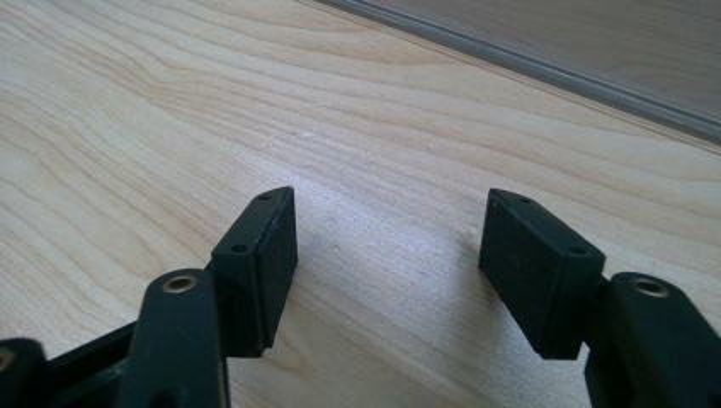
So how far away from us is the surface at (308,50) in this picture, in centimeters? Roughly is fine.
About 15 centimeters from the camera.
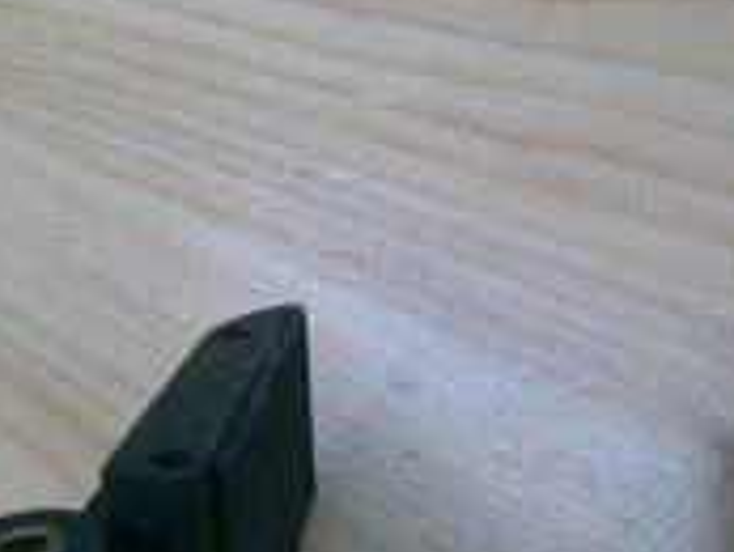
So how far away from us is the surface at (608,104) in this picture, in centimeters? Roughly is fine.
About 14 centimeters from the camera.
